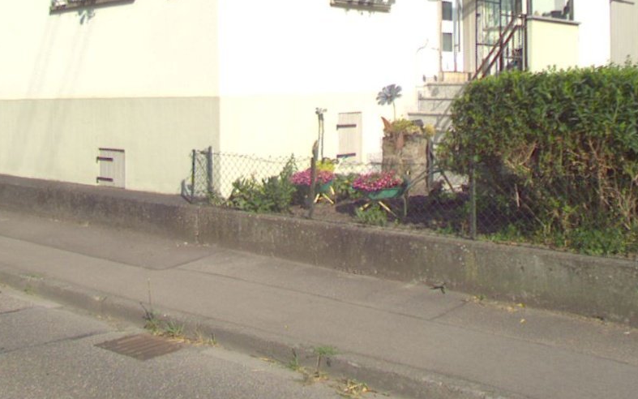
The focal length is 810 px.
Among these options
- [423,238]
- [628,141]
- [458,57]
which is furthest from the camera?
[458,57]

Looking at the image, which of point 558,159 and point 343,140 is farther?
point 343,140

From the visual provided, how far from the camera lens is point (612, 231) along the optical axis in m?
5.72

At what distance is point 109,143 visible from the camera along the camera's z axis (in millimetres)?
8977

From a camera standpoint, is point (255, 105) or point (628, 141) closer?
point (628, 141)

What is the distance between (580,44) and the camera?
11071 mm

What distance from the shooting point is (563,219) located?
551 cm

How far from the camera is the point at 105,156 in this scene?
9051 mm

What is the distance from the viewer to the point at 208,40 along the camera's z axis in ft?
26.0

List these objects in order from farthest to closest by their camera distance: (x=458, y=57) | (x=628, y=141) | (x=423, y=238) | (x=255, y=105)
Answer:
(x=458, y=57) > (x=255, y=105) > (x=423, y=238) > (x=628, y=141)

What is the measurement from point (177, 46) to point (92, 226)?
217cm

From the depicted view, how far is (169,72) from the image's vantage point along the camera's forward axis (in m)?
8.31

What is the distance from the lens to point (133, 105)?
8.73 metres

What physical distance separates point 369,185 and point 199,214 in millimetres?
2546

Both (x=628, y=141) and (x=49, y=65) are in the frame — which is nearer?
(x=628, y=141)

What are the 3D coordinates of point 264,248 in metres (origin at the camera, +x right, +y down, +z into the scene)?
(-0.50, 0.42, 7.28)

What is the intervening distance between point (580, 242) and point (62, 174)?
6215 mm

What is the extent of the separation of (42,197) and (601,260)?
677cm

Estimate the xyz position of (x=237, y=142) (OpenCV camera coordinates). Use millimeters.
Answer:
(-823, -553, 8071)

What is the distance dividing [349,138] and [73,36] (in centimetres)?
350

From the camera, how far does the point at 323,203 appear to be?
786 centimetres

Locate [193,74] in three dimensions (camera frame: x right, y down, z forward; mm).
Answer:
(-1284, -1236, 8090)

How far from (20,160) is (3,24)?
5.98ft
